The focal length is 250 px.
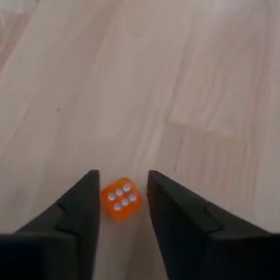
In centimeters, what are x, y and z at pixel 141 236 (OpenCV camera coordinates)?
(0.1, 4.2, 11.1)

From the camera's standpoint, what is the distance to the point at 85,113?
0.420 feet

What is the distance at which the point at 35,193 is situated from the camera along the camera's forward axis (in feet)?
0.364

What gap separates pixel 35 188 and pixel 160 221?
5.9 centimetres

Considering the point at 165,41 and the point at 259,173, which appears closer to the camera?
the point at 259,173

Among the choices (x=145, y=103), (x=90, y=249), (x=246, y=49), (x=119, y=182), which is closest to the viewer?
(x=90, y=249)

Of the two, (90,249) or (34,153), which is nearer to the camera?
(90,249)

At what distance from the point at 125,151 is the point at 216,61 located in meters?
0.075

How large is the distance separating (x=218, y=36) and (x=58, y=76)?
97mm

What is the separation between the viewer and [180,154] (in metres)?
0.126

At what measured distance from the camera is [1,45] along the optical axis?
137 mm

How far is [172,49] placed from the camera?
14.9cm

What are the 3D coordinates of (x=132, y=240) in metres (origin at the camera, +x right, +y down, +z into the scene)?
(-0.004, 0.044, 0.110)

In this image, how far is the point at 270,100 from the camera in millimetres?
144

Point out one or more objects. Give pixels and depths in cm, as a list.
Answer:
- tiny orange die (119, 195): 11.0 cm

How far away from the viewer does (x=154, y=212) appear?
0.097 meters

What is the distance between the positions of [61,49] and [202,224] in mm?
120

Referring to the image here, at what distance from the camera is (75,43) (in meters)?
0.143
